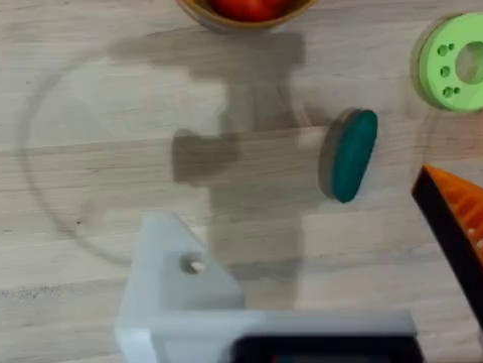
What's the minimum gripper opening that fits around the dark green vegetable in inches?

1.3 inches

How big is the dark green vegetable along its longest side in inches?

3.5 inches

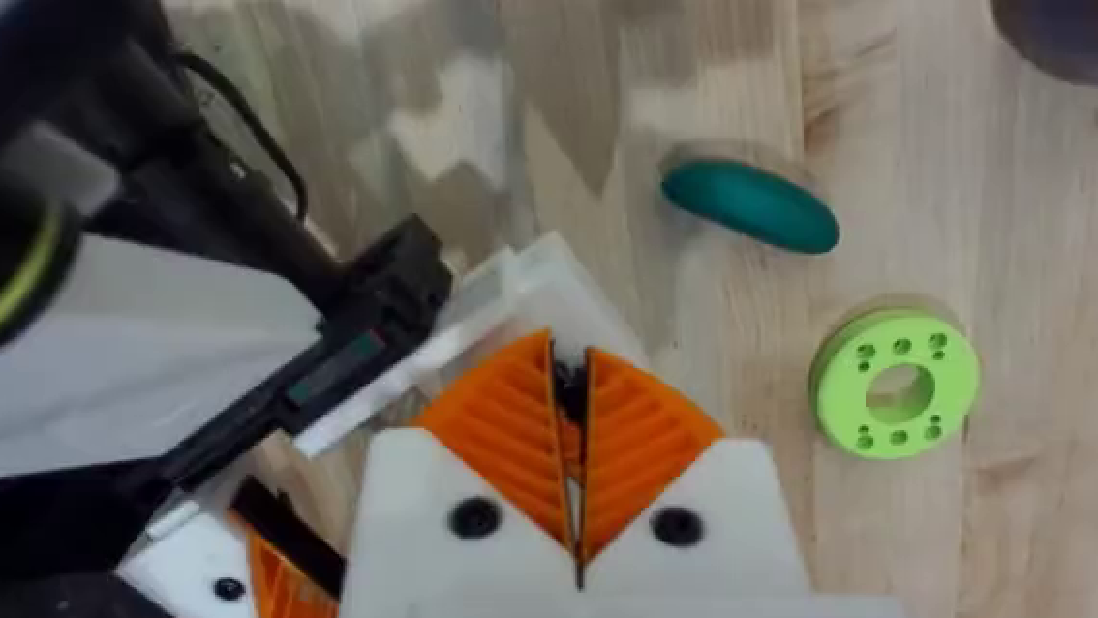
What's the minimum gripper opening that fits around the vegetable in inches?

1.3 inches

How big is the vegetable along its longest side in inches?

3.6 inches

